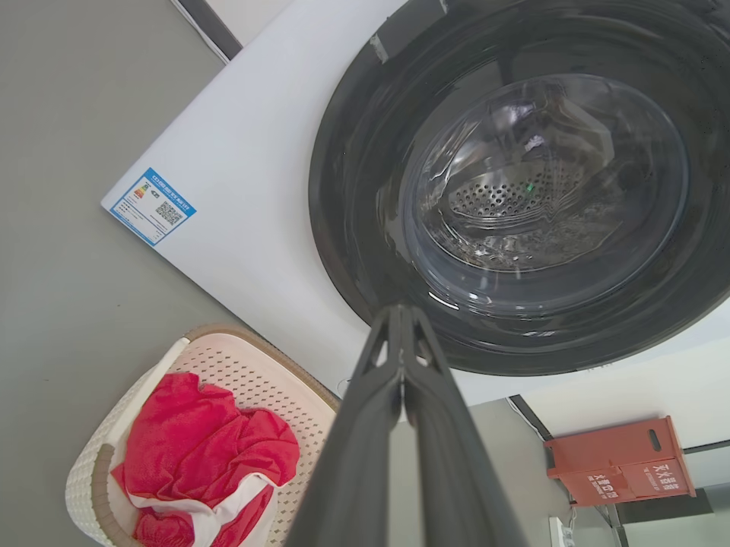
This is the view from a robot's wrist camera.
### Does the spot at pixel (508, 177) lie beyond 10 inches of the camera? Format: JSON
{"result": true}

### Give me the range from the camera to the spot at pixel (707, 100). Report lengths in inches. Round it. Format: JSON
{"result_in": 11}

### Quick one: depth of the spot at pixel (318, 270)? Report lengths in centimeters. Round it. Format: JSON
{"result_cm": 52}

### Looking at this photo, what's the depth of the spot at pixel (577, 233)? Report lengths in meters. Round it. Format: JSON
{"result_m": 0.45}

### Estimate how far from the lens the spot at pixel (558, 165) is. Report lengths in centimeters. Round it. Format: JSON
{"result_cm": 40}

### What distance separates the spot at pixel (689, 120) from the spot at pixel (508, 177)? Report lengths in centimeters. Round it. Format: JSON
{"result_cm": 18}

